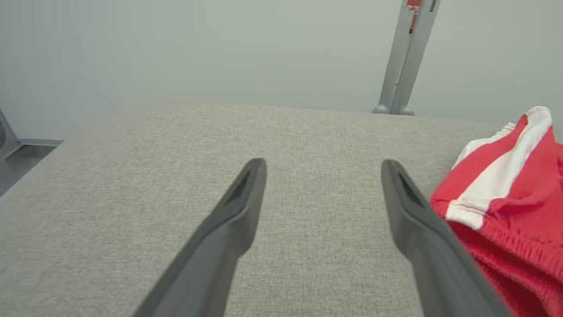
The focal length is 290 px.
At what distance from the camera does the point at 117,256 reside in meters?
0.214

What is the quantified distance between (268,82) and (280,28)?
12.5cm

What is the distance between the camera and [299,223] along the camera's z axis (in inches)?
9.02

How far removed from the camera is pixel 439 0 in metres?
0.544

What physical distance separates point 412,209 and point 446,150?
0.284 meters

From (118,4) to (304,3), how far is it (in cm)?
37.9

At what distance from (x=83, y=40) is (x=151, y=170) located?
0.544m

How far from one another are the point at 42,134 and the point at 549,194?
3.419 feet

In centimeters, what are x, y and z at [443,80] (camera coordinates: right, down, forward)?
(39.0, -18.8, 64.2)

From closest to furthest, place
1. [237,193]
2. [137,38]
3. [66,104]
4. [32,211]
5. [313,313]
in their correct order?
[237,193] < [313,313] < [32,211] < [137,38] < [66,104]

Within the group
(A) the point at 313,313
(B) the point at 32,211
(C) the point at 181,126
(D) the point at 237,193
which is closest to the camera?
(D) the point at 237,193

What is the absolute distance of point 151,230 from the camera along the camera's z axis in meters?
0.229

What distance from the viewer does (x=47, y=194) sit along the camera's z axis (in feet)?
0.892

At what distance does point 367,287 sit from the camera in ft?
0.616

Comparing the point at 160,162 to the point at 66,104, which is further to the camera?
the point at 66,104

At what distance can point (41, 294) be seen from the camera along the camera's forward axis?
19.4 centimetres

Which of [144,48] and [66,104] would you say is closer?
[144,48]

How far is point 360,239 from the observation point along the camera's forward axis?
0.216 meters

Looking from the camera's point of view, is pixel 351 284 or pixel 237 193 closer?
pixel 237 193

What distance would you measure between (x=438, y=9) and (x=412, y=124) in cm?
35.8

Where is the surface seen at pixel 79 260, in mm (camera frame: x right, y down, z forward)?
(-141, 72, 213)

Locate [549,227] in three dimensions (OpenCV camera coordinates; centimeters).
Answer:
(17.9, 4.7, 16.8)

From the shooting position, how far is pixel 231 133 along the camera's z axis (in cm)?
33.7
